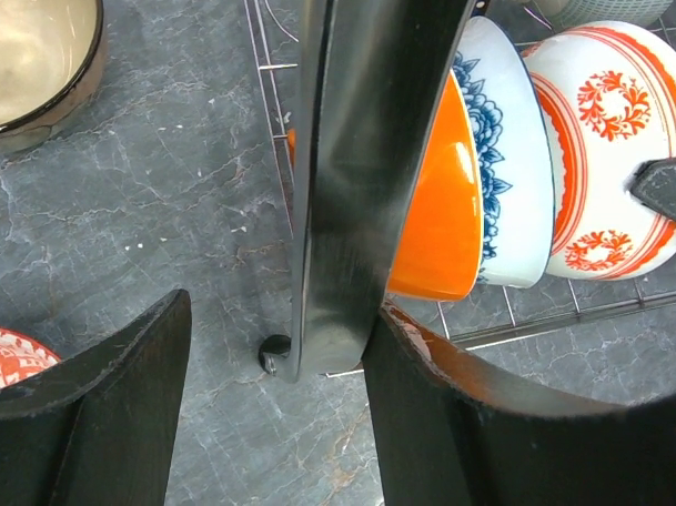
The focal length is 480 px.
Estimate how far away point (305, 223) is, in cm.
9.0
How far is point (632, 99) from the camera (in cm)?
16.9
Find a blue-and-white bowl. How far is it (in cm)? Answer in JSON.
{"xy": [508, 128], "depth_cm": 16.3}
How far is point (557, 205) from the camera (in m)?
0.181
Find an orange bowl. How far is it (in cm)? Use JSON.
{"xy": [436, 264], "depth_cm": 17.1}
